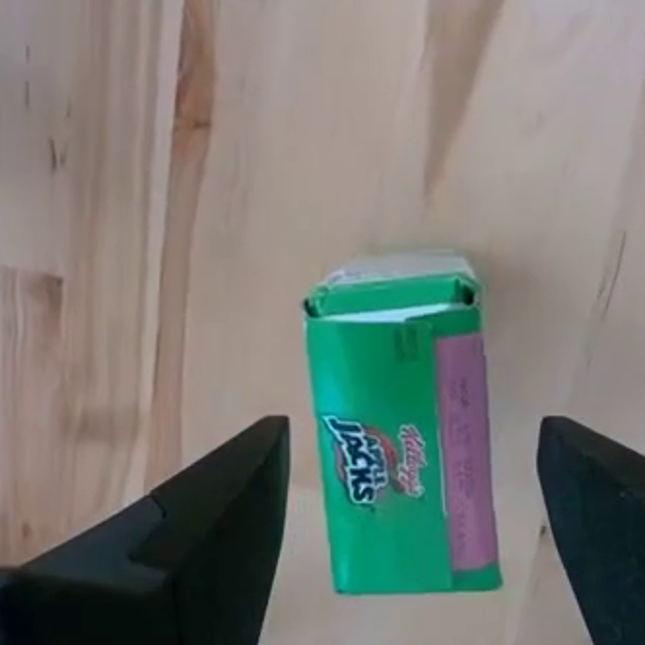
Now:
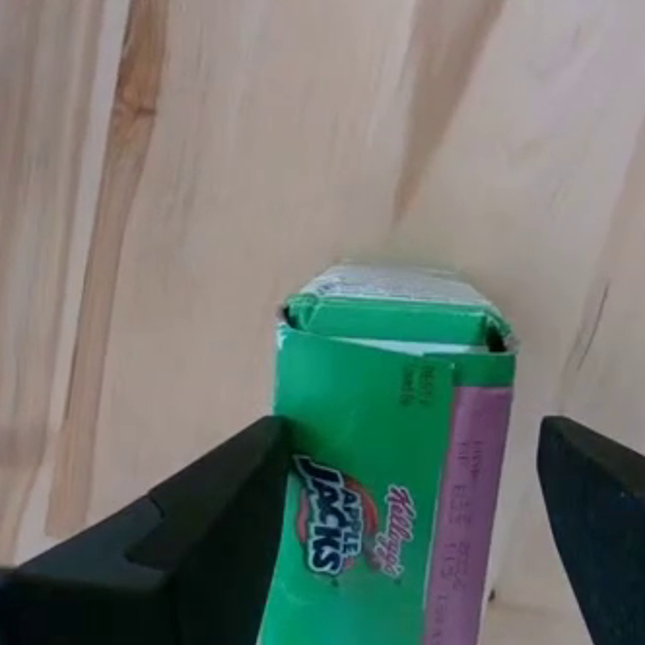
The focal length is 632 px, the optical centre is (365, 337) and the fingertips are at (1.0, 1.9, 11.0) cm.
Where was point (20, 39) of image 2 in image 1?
[92, 76]
